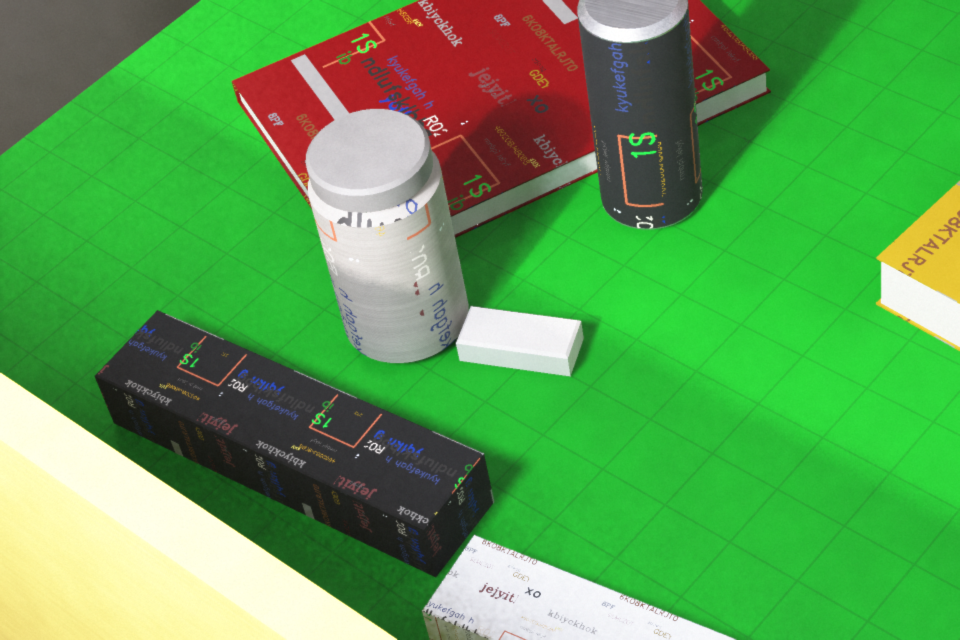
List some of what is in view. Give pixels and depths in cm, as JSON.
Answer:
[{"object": "can", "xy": [642, 109], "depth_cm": 100.5}, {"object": "block", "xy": [520, 341], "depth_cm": 100.9}]

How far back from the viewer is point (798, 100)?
3.681 ft

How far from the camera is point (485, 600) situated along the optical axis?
0.883 m

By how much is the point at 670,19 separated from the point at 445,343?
193 mm

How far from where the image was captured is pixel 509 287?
1057 millimetres

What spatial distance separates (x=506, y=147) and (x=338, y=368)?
0.159m

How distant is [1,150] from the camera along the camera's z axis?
1.479 meters

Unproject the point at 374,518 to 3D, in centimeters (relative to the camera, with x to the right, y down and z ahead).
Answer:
(-4.8, 9.0, 93.3)

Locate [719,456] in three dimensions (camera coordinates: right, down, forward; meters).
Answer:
(0.112, 0.064, 0.965)

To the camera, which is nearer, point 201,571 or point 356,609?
point 201,571

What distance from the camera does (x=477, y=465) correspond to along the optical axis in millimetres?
936

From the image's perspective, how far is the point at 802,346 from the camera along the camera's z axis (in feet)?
3.293

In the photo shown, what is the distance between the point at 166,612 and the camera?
704 mm

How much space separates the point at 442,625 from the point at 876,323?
0.901ft

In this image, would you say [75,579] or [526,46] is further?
[526,46]

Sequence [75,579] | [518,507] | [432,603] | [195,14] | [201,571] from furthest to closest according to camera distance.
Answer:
[195,14] → [518,507] → [432,603] → [75,579] → [201,571]

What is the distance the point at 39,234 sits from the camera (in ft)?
3.712

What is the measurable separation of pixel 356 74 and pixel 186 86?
10.8 centimetres
